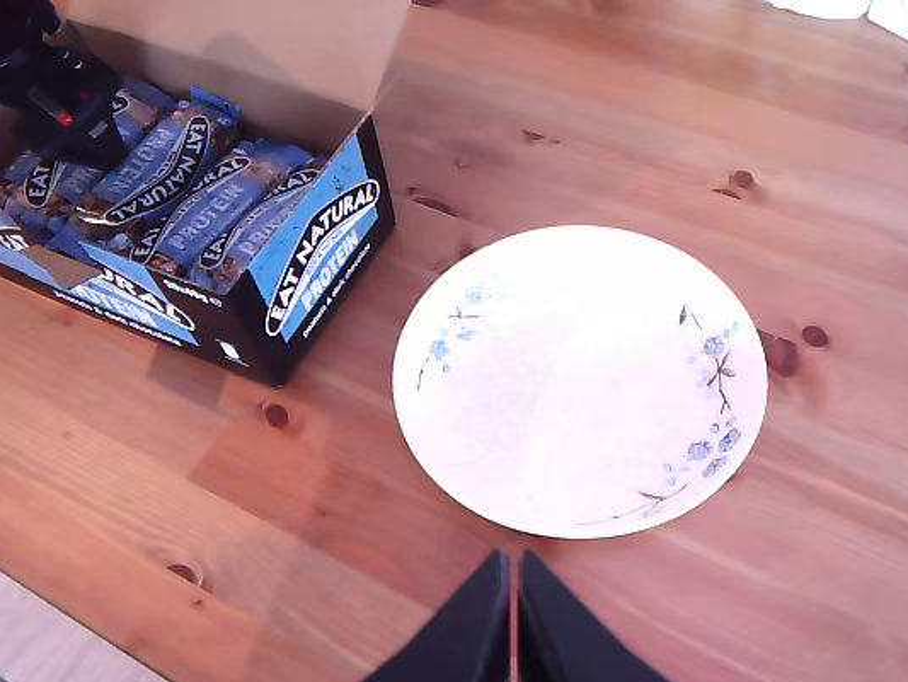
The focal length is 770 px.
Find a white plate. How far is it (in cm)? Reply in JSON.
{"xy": [581, 382], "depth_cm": 43.1}
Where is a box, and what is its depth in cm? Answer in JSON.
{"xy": [302, 63], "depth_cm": 44.4}
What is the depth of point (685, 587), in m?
0.378
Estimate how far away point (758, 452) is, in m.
0.412
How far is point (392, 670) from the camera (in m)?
0.090
